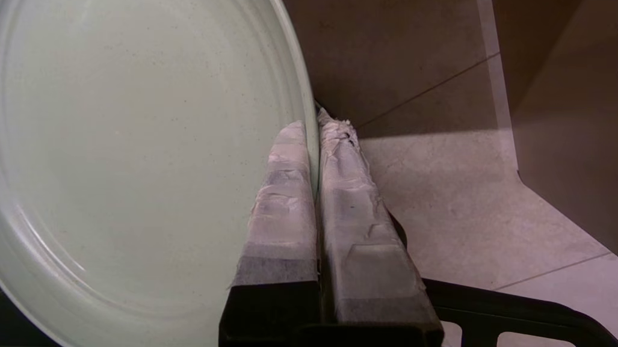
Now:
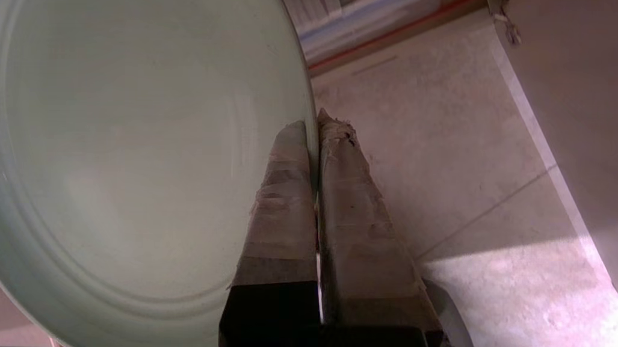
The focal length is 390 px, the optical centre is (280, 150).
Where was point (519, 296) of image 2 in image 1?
[431, 184]
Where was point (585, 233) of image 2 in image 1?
[506, 126]
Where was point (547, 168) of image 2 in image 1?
[488, 57]
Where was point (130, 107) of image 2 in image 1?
out of view
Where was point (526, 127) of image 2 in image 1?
[478, 11]
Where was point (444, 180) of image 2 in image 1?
[389, 56]
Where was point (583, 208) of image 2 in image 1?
[512, 79]
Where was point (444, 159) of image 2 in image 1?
[393, 34]
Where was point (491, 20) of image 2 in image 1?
out of view
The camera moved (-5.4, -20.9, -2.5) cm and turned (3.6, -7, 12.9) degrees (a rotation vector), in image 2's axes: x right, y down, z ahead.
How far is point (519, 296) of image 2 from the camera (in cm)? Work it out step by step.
Same point in image 1: (431, 184)
Lens distortion: small
Without the rotation = (431, 184) rotated by (-3.6, 7, -12.9) degrees = (496, 169)
Disparity in y = 169 - 296 = -127 px
Pixels from centre = 169 - 150 = 19 px
Depth = (focal length * move down - pixels from centre * move ahead) / disparity = (390 * (-20.9) - 19 * (-2.5)) / (-127) = (-8151 - (-47.5)) / (-127) = -8103.5 / (-127) = 63.8 cm
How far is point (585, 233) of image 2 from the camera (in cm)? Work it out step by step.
Same point in image 1: (506, 126)
Lens distortion: small
Without the rotation = (506, 126) rotated by (-3.6, 7, -12.9) degrees = (563, 90)
Disparity in y = 90 - 233 = -143 px
Pixels from centre = 90 - 150 = -60 px
Depth = (focal length * move down - pixels from centre * move ahead) / disparity = (390 * (-20.9) - (-60) * (-2.5)) / (-143) = (-8151 - 150) / (-143) = -8301 / (-143) = 58.0 cm
